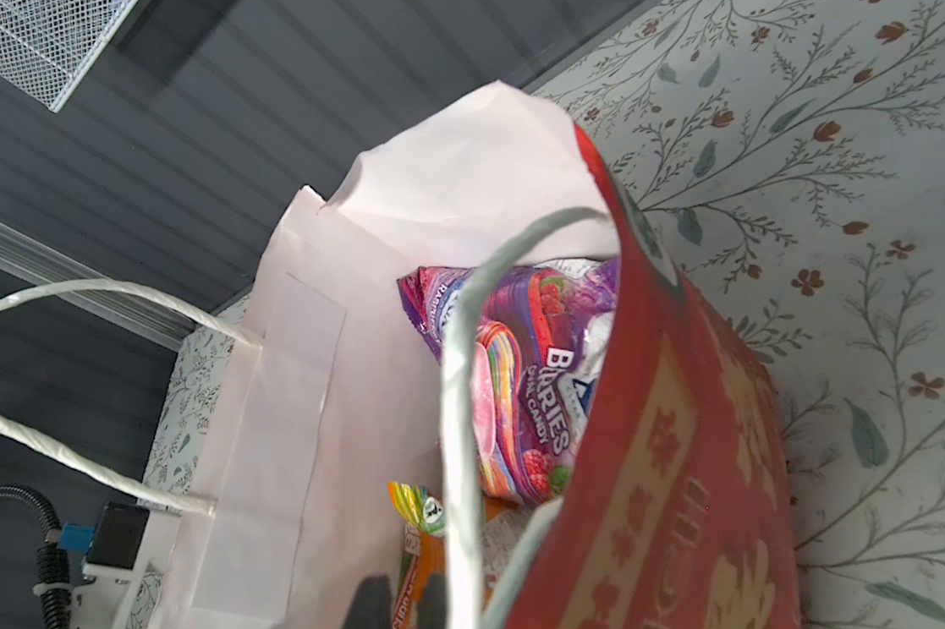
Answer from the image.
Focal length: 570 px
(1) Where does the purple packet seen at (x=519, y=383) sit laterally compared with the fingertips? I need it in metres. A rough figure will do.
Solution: 0.04 right
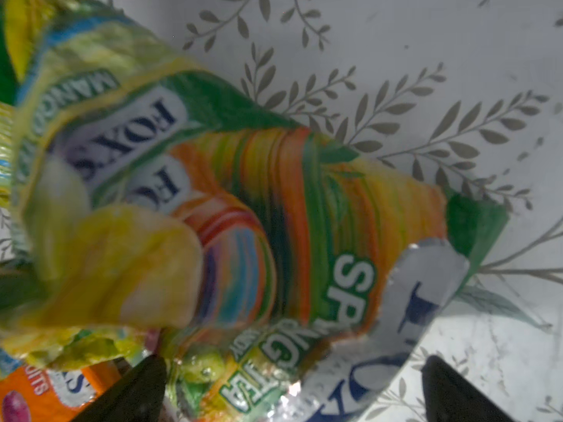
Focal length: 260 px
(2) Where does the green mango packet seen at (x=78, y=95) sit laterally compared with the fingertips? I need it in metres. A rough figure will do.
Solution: 0.06 left
